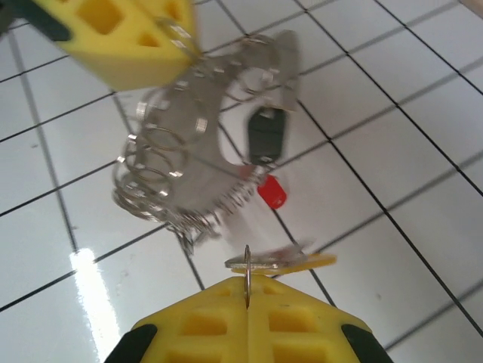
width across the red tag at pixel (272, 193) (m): 0.029
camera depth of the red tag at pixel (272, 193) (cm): 31.6
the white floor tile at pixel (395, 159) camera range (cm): 33.2
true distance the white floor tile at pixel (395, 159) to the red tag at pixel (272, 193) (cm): 14.5
